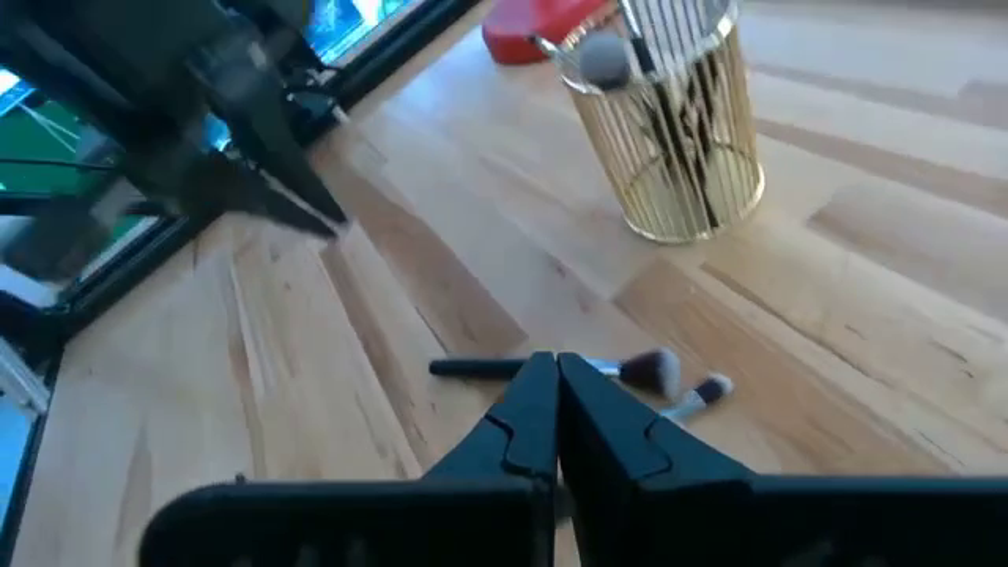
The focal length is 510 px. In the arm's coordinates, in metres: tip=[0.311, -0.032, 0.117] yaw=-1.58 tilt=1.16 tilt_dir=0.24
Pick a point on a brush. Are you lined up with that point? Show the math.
Brush: at (649, 370)
Where the gripper would land if lowered vertically: (707, 529)
Error right in the image ≈ -0.007 m
Error up in the image ≈ 0.063 m
Image right, in the arm's axes = (cos(yaw), sin(yaw)) = (cos(-1.58), sin(-1.58)) = (-0.009, -1.000)
Image up, in the arm's axes = (-sin(yaw), cos(yaw)) = (1.000, -0.009)
Move = error right × image right + error up × image up = -0.007 × (-0.009, -1.000) + 0.063 × (1.000, -0.009) = (0.063, 0.006) m
Goal = tip + move = (0.311, -0.032) + (0.063, 0.006) = (0.374, -0.026) m
Length of the move = √(0.063² + 0.006²) = 0.063 m
Lined up (within 0.02 m)? 0.063 ≥ 0.02, so no
